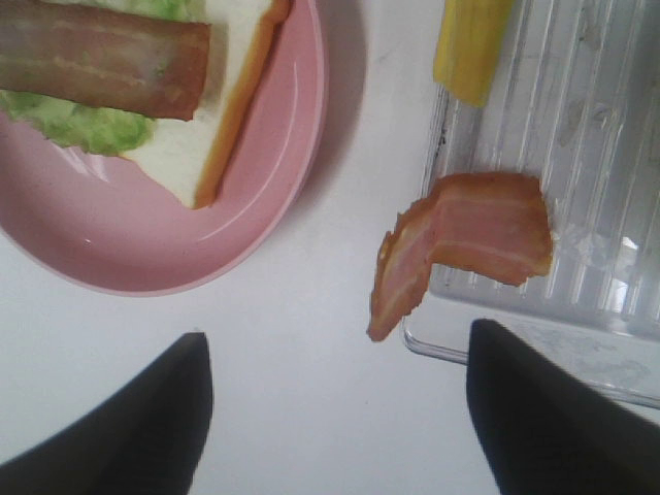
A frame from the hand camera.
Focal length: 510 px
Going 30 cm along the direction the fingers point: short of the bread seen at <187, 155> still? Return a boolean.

False

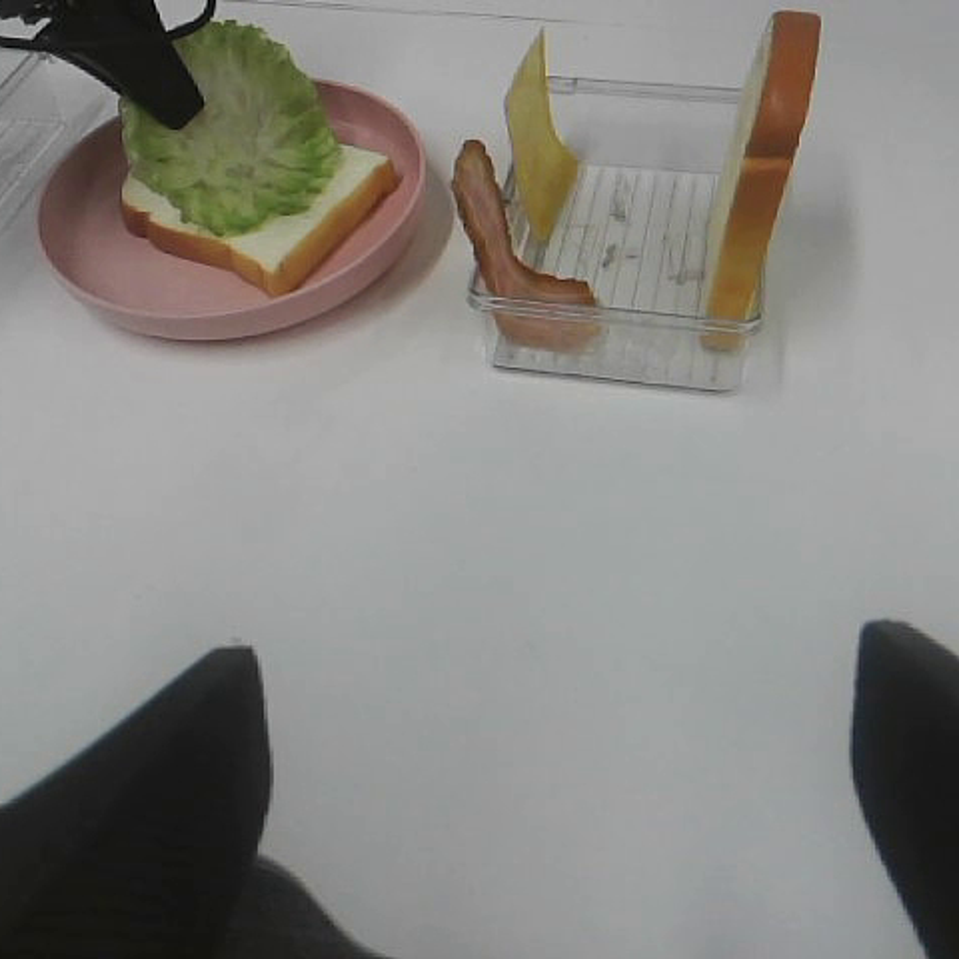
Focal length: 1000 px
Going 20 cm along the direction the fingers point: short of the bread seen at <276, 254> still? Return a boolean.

True

